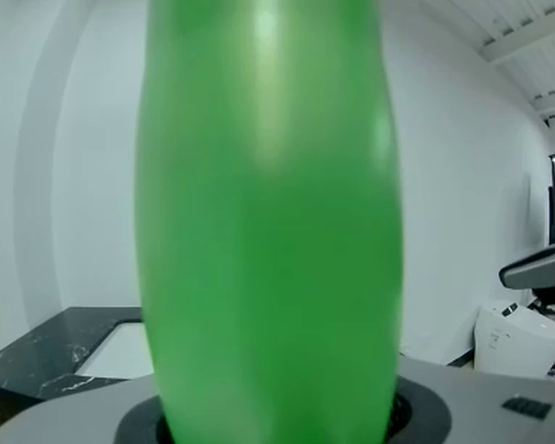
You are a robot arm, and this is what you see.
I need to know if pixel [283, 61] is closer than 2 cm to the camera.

No.

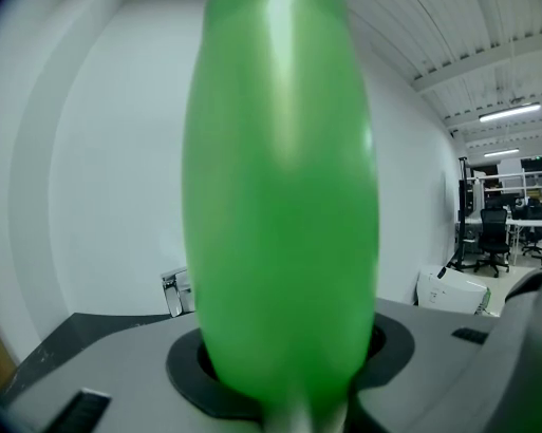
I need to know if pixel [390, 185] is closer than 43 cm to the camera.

No.

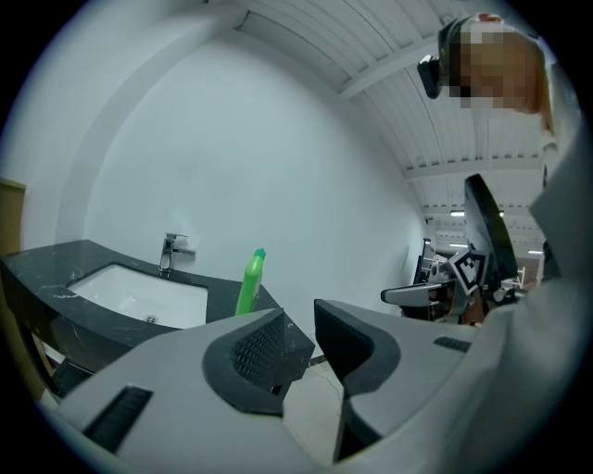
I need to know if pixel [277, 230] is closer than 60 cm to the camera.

No.

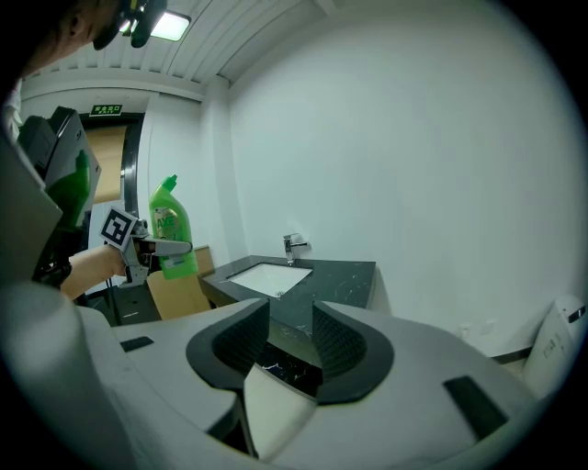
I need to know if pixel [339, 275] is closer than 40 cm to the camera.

No.

